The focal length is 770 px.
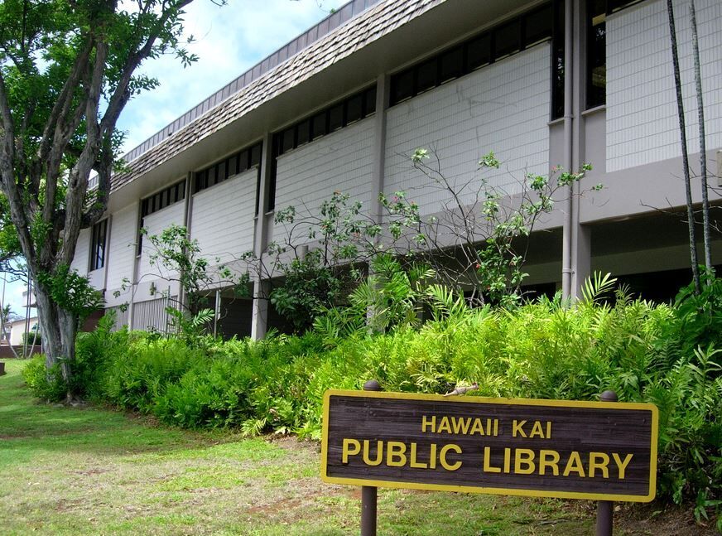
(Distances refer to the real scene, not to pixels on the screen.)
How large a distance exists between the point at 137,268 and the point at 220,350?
13.0m

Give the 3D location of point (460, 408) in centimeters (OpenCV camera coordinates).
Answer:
(48, 67, 367)

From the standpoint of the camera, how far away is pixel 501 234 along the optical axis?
1034 centimetres

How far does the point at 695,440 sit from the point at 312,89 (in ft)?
39.7

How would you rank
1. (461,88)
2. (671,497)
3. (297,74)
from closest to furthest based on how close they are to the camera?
1. (671,497)
2. (461,88)
3. (297,74)

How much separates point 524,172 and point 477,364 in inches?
208

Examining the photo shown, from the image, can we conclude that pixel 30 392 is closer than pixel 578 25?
No

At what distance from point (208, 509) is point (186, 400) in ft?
17.2

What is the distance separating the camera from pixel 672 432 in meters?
5.09

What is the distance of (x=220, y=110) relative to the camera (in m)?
18.8

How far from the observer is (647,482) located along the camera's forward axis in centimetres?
350

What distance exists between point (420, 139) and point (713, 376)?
858 centimetres

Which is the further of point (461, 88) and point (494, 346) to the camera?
point (461, 88)

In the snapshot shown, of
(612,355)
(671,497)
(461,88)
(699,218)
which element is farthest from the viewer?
(461,88)

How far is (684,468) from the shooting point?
526cm

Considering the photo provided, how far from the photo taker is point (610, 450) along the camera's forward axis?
11.6 feet

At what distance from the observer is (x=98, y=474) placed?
7691mm

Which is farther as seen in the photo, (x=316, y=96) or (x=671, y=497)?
(x=316, y=96)

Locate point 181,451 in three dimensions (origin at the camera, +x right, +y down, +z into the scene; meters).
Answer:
(-2.11, 2.15, 9.02)

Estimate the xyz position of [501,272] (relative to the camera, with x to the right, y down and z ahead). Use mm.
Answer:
(1907, 56, 10438)

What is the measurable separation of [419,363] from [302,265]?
6.47 metres

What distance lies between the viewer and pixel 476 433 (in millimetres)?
3646

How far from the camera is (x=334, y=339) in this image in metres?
10.2
